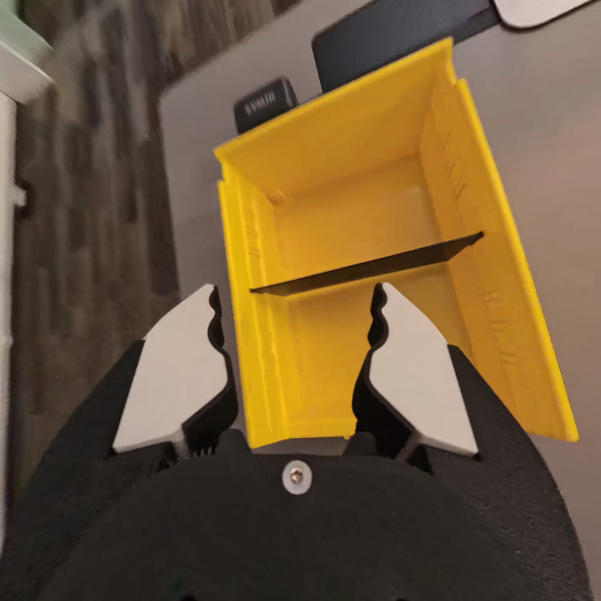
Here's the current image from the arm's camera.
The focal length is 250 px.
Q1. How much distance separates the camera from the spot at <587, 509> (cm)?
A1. The camera is separated from the spot at <587, 509> by 21 centimetres.

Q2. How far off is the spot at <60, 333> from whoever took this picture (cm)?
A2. The spot at <60, 333> has a depth from the camera of 164 centimetres.

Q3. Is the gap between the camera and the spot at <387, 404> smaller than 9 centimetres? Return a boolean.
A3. true

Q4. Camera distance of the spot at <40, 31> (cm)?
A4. Looking through the camera, the spot at <40, 31> is about 220 centimetres away.

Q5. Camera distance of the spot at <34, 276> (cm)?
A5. Along the camera's viewing axis, the spot at <34, 276> is 182 centimetres out.

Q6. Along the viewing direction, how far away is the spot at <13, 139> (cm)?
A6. The distance from the camera to the spot at <13, 139> comes out to 208 centimetres.

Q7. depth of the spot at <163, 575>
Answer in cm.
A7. The spot at <163, 575> lies at roughly 4 centimetres from the camera.

